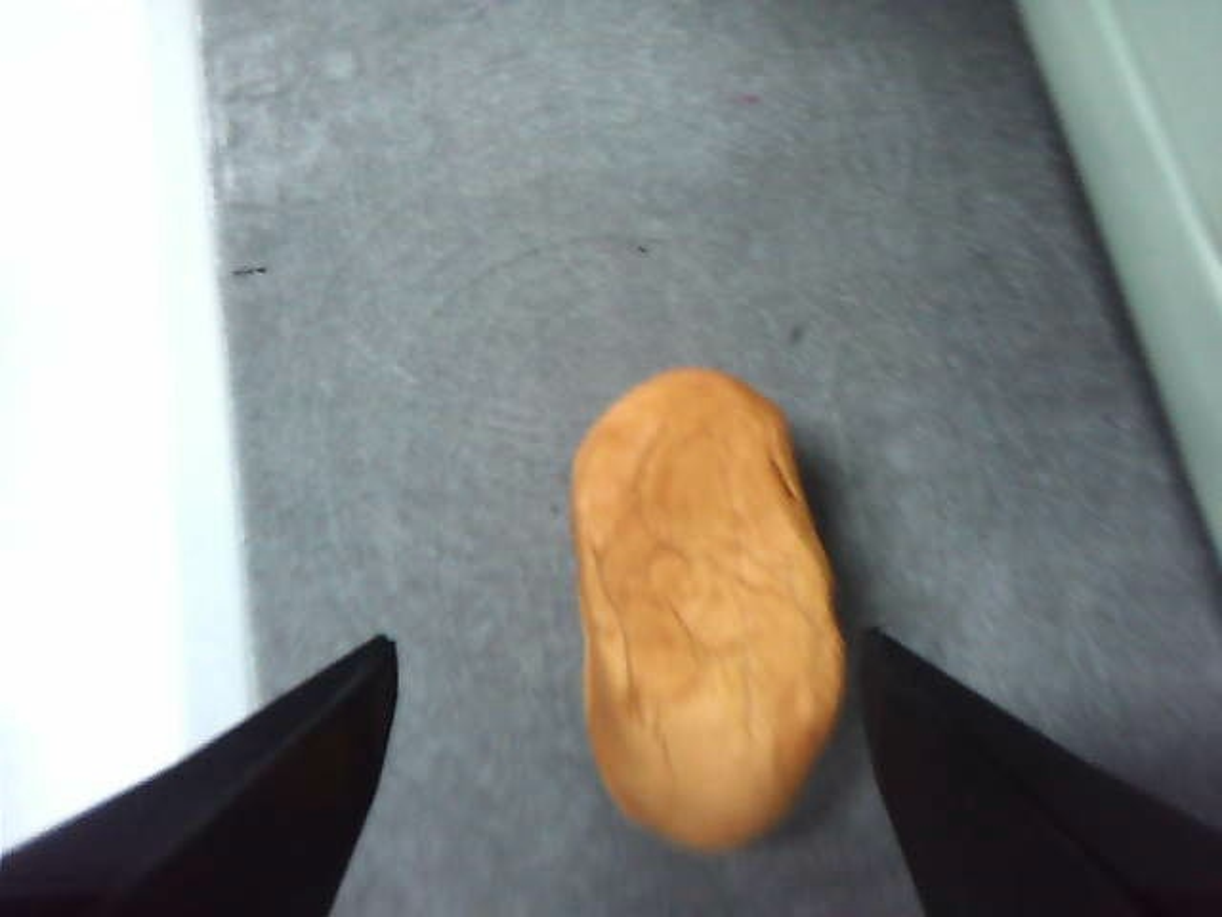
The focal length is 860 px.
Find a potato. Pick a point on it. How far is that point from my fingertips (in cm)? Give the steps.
Where the fingertips would meet: at (633, 662), depth: about 12.3 cm
Potato: at (715, 648), depth: about 15.3 cm
Forward = object depth - fingertip depth = 15.3 - 12.3 = 3.0 cm
Right of the fingertips: about 1.5 cm
Down from the fingertips: about 0.5 cm
Distance = sqrt(forward^2 + right^2 + down^2) = sqrt(3.0^2 + 1.5^2 + 0.5^2) = 3.4 cm
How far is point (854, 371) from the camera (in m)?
0.213
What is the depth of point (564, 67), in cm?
24.2
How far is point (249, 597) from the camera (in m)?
0.208
